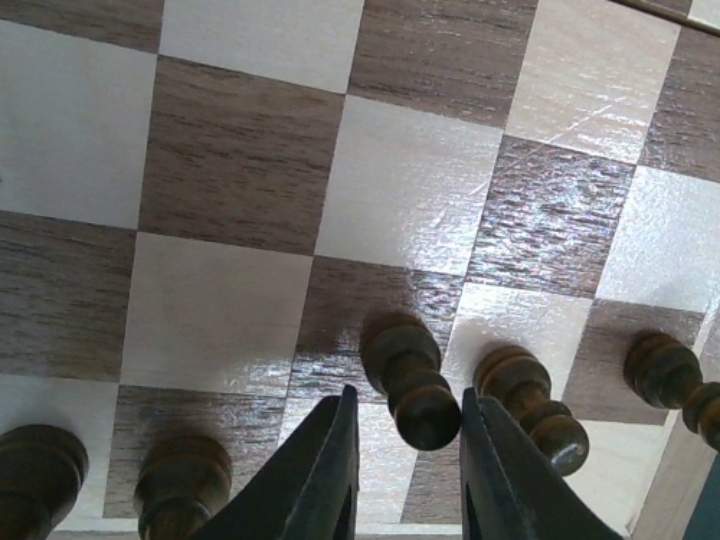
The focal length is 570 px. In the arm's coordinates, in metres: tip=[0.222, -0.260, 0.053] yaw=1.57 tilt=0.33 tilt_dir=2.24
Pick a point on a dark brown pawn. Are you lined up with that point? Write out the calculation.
Dark brown pawn: pixel (663, 376)
Spot straight below the gripper: (412, 424)
Gap right in the image ≈ 0.059 m
Gap up in the image ≈ -0.004 m
Image right, in the arm's axes = (cos(yaw), sin(yaw)) = (cos(1.57), sin(1.57)) = (0.001, 1.000)
Image up, in the arm's axes = (-sin(yaw), cos(yaw)) = (-1.000, 0.001)
Move = gap right · image right + gap up · image up = 0.059 · (0.001, 1.000) + (-0.004) · (-1.000, 0.001) = (0.004, 0.059) m
New position = tip + move = (0.222, -0.260) + (0.004, 0.059) = (0.226, -0.201) m
Length of the move = √(0.004² + 0.059²) = 0.059 m
Lined up (within 0.02 m)? 0.059 ≥ 0.02, so no
